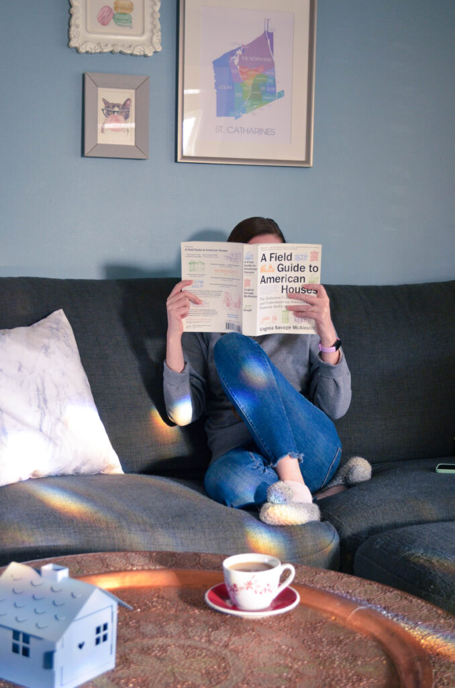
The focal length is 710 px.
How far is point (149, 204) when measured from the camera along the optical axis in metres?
2.31

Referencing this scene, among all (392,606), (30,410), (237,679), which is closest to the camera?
(237,679)

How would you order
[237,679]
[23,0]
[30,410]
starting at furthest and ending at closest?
[23,0], [30,410], [237,679]

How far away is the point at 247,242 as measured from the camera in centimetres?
202

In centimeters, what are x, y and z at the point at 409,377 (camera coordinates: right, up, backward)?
(54, -10, -211)

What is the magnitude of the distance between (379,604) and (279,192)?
5.69 feet

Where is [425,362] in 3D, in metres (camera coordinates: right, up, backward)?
(0.60, -0.06, -2.14)

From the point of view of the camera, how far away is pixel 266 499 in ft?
5.26

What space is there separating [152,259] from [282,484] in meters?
1.02

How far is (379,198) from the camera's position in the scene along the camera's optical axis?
2.51 metres

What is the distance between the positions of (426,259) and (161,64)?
3.75ft

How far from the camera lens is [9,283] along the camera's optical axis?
1.92 m

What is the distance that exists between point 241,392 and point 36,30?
1333 millimetres

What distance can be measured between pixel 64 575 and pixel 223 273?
1.14 m

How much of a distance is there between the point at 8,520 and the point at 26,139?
129 cm

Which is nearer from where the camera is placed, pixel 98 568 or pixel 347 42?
pixel 98 568

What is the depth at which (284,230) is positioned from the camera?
244 centimetres

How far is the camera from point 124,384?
6.29 feet

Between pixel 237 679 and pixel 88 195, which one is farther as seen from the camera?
pixel 88 195

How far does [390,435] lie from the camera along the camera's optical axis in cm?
207

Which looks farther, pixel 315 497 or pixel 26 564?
pixel 315 497

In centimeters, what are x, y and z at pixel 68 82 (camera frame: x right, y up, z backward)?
(-50, 81, -221)

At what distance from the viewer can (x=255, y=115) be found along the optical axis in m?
2.36
